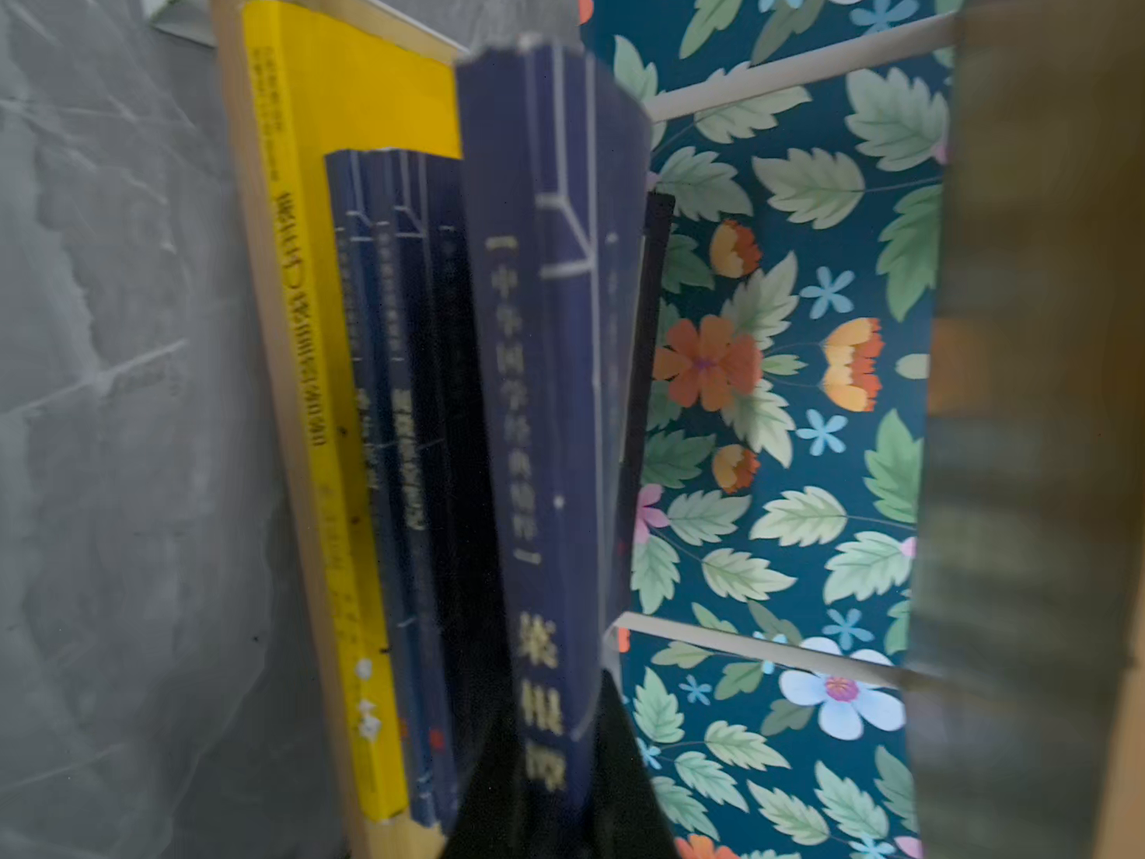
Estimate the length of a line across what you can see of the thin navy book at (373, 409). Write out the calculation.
True size: about 18.1 cm
Opposite edges: (345, 150), (420, 823)
Size in pixels = sqrt((420 - 345)^2 + (823 - 150)^2) = 677 px
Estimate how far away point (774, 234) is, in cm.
35.5
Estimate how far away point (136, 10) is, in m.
0.13
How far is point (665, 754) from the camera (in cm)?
50.9
